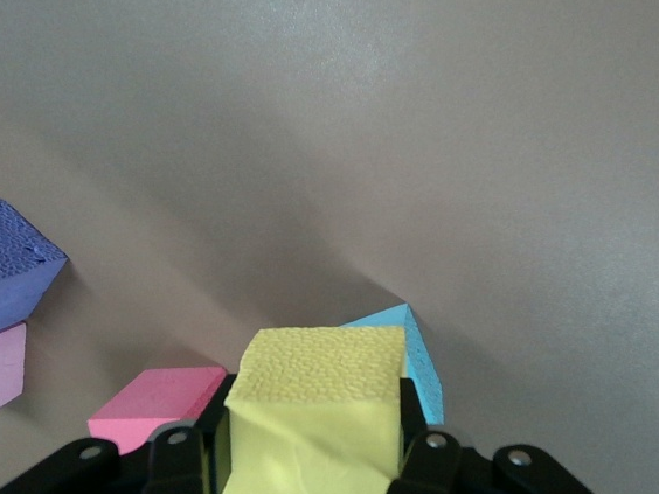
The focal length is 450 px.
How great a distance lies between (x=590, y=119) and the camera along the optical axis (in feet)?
0.747

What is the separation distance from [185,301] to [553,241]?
22.9 centimetres

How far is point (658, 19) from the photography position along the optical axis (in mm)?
212

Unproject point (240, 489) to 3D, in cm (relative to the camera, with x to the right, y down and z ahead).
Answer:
(-2.7, 7.2, 13.6)

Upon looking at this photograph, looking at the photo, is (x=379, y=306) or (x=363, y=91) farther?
(x=379, y=306)

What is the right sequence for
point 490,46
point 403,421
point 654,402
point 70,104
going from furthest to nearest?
point 70,104, point 654,402, point 490,46, point 403,421

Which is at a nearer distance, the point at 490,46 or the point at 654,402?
the point at 490,46

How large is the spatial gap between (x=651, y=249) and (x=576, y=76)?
101 mm

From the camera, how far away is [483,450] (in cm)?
28.2

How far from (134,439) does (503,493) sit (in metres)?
0.224

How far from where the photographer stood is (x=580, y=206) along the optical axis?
0.238m

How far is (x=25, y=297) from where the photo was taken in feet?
0.993

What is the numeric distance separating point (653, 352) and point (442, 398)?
0.123 metres

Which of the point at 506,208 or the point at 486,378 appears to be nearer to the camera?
the point at 506,208

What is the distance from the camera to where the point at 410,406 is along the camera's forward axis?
136mm

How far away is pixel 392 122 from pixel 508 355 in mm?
153

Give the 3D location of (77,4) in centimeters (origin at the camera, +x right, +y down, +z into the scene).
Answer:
(-14.8, -14.3, 26.9)

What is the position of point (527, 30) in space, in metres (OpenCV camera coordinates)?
(0.101, -0.110, 0.224)

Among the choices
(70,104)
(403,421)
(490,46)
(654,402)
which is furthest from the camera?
(70,104)

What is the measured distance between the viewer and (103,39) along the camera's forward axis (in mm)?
271

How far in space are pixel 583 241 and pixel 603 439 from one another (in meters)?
0.124

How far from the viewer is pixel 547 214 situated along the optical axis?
24.3 centimetres

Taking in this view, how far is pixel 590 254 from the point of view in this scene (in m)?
0.243
